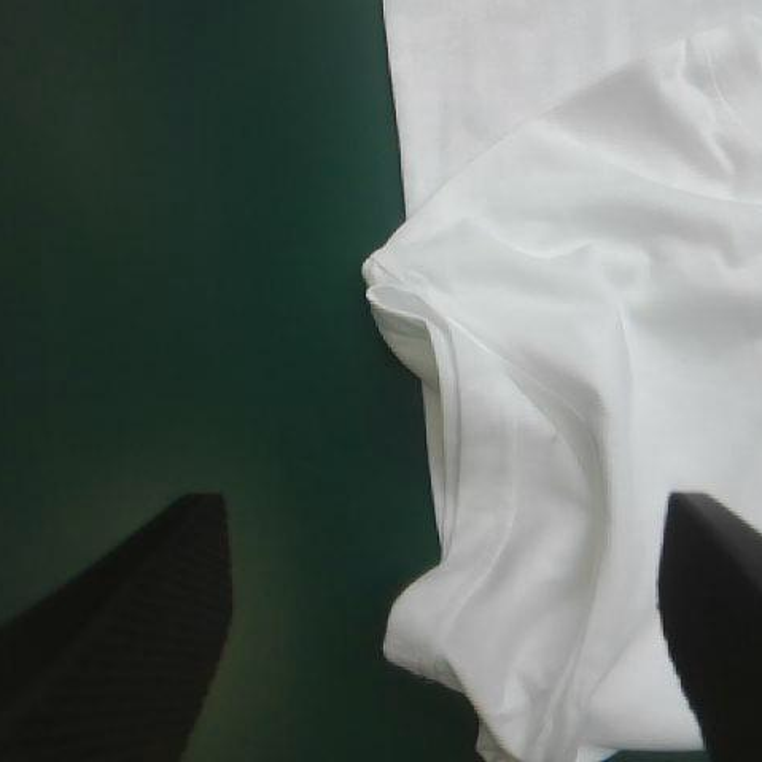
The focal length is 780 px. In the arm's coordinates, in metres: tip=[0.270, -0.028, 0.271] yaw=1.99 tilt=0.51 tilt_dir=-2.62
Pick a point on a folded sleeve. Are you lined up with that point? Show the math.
Folded sleeve: at (495, 476)
Going straight down, the gripper lands at: (474, 493)
Error right in the image ≈ 0.008 m
Error up in the image ≈ 0.006 m
Image right, in the arm's axes = (cos(yaw), sin(yaw)) = (cos(1.99), sin(1.99)) = (-0.407, 0.913)
Image up, in the arm's axes = (-sin(yaw), cos(yaw)) = (-0.913, -0.407)
Move = error right × image right + error up × image up = 0.008 × (-0.407, 0.913) + 0.006 × (-0.913, -0.407) = (-0.009, 0.005) m
Target = tip + move = (0.270, -0.028) + (-0.009, 0.005) = (0.261, -0.023) m
Length of the move = √((-0.009)² + 0.005²) = 0.010 m
Lined up (within 0.02 m)? 0.010 < 0.02, so yes
